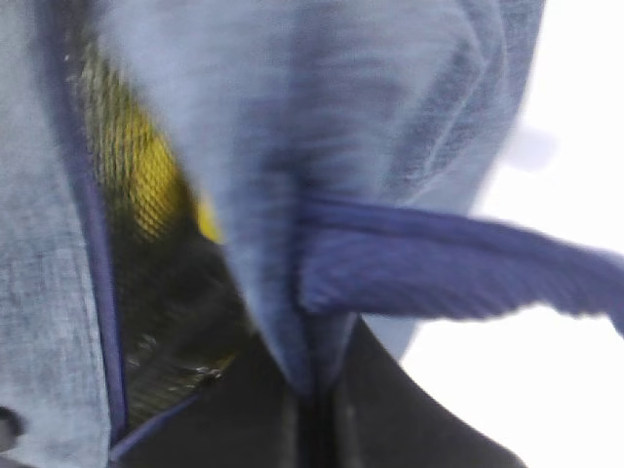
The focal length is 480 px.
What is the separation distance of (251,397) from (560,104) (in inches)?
6.88

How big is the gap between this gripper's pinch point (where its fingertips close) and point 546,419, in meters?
0.172

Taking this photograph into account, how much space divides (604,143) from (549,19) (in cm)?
5.2

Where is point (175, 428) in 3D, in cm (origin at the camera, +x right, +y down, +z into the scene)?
(-1.8, 2.8, 6.5)

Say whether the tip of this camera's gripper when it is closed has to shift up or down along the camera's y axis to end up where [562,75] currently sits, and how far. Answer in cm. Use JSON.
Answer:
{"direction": "up", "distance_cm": 8.0}

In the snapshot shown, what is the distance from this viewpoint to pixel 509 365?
239mm

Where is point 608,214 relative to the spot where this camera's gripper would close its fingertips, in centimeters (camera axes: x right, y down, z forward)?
(11.5, -2.6, 6.5)

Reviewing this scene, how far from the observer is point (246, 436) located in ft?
0.203

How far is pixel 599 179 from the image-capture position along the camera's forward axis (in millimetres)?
186

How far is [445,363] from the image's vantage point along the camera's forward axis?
0.273 metres

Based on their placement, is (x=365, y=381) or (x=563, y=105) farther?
(x=563, y=105)

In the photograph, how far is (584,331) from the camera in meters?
0.204

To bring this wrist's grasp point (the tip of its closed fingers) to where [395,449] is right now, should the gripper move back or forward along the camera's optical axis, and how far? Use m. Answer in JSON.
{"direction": "back", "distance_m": 0.063}

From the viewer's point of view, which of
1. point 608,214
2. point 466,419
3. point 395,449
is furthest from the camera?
point 466,419

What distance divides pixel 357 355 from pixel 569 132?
15.2 cm

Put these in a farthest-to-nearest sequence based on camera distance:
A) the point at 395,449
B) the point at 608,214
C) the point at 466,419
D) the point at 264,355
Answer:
the point at 466,419 > the point at 608,214 > the point at 264,355 > the point at 395,449

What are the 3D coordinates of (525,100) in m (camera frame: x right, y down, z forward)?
(0.087, -0.048, 0.199)

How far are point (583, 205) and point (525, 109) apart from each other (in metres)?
0.045

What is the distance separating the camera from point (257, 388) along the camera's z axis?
2.93 inches

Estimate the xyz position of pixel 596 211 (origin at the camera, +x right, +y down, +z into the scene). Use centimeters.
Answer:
(11.1, -0.2, 18.9)

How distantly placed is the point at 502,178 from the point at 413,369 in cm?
13.8

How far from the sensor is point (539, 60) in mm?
191

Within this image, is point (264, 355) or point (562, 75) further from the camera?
point (562, 75)

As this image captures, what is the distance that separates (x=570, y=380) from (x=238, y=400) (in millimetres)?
197

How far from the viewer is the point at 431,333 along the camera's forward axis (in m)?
0.276

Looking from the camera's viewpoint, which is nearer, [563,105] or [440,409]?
[440,409]

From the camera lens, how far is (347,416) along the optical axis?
0.221 feet
